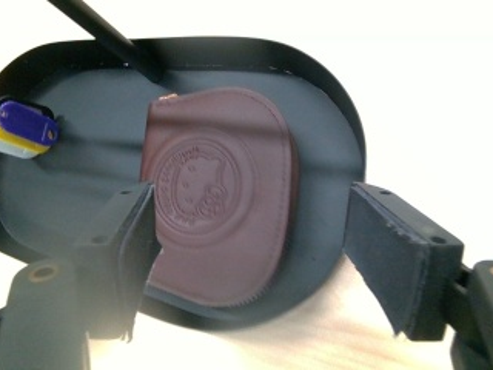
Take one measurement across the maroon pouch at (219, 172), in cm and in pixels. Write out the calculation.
Physical size ≈ 11.0 cm
Edges: (219, 88), (219, 307)
Size in pixels = 307 - 88 = 219 px
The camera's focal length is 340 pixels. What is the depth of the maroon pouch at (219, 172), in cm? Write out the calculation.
Distance = focal length * physical size / size in pixels = 340 * 11.0 / 219 = 17.1 cm
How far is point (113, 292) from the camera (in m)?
0.069
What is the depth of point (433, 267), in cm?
6.8
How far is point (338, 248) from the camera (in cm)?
16.5
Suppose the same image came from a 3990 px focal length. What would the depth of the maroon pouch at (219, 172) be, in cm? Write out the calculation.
Distance = focal length * physical size / size in pixels = 3990 * 11.0 / 219 = 200.4 cm
